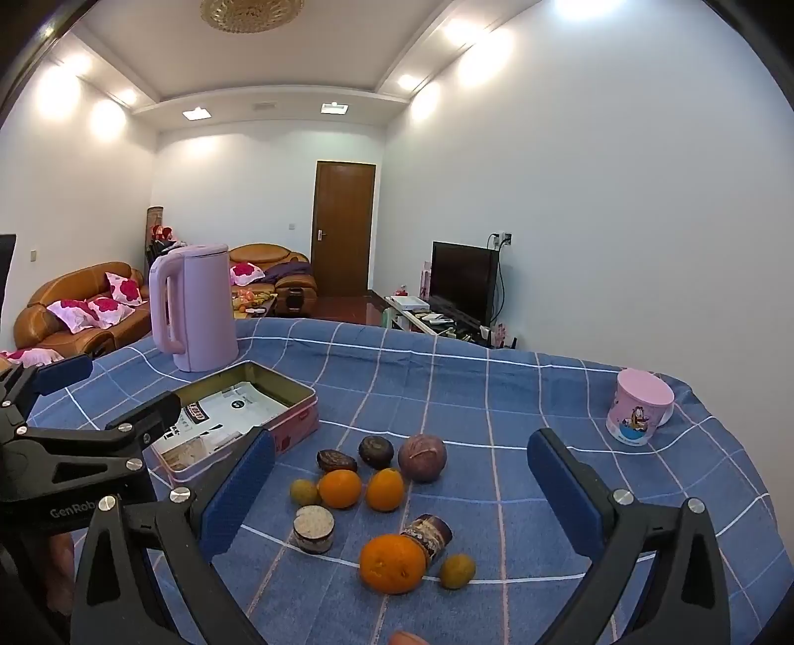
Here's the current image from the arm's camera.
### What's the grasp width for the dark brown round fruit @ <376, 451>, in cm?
About 3.7 centimetres.

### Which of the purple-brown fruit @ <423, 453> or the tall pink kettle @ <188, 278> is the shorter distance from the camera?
The purple-brown fruit.

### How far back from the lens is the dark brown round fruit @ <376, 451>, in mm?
That's 303 millimetres.

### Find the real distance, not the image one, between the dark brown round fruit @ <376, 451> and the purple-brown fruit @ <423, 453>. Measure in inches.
They're about 2.2 inches apart.

